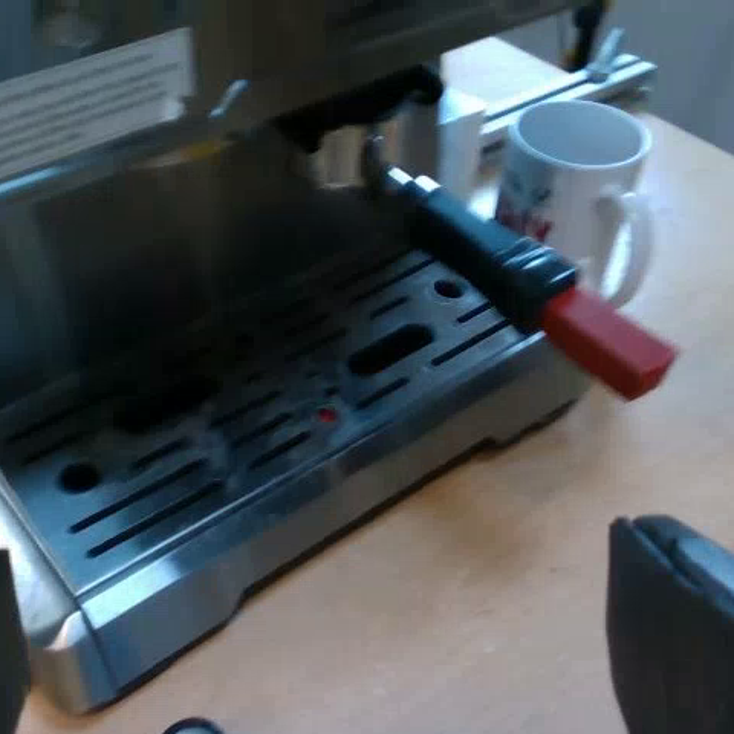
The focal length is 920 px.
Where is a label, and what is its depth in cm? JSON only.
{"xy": [68, 100], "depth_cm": 24.3}
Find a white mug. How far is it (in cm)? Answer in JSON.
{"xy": [581, 176], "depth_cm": 52.6}
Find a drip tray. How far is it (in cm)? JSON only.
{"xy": [291, 444], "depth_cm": 42.4}
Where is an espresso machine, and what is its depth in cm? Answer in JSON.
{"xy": [92, 199], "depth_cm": 40.3}
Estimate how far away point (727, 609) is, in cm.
9.1
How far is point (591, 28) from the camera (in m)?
1.17
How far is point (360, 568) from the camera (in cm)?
44.2
